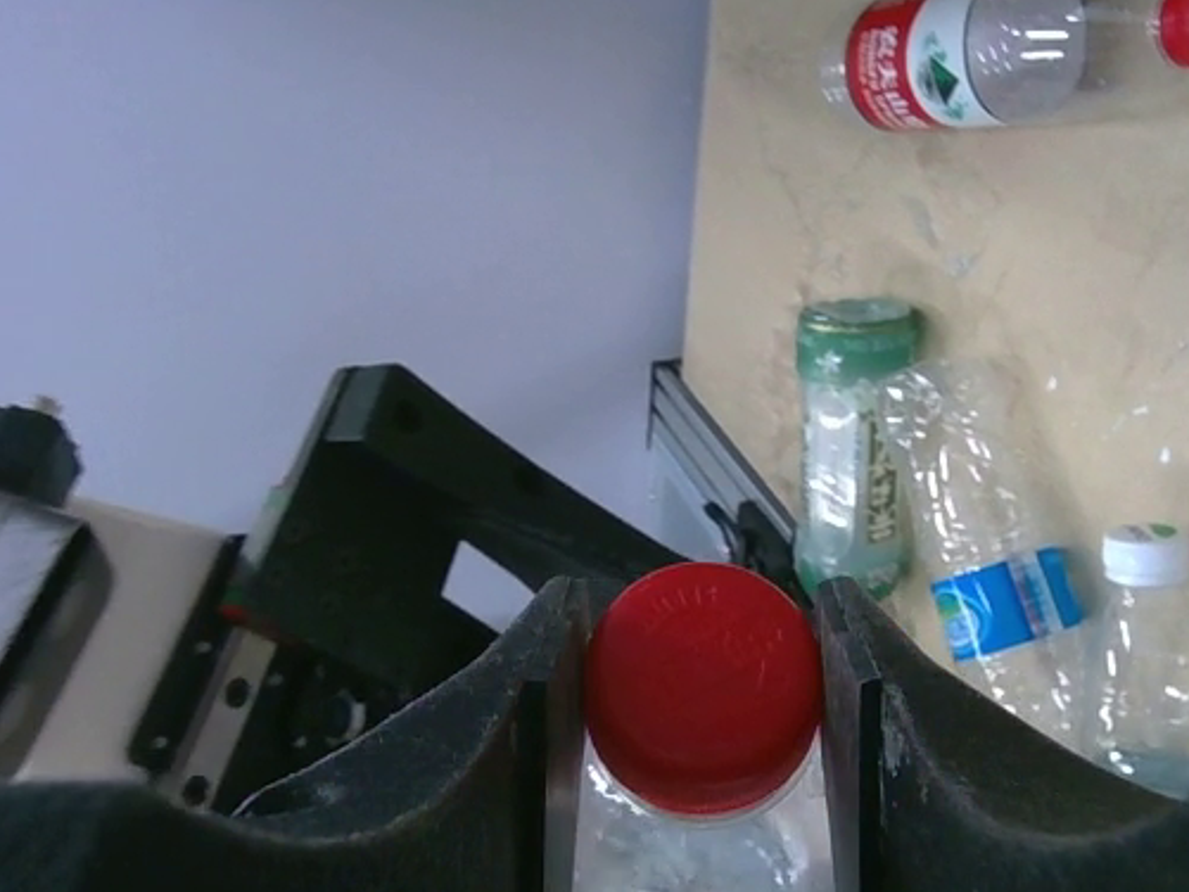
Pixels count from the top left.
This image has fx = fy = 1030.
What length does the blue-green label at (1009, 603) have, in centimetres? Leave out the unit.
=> 6.1
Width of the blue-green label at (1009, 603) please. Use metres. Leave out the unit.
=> 0.037
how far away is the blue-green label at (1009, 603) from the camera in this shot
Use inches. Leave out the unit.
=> 18.5
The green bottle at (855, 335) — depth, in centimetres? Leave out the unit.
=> 54.3
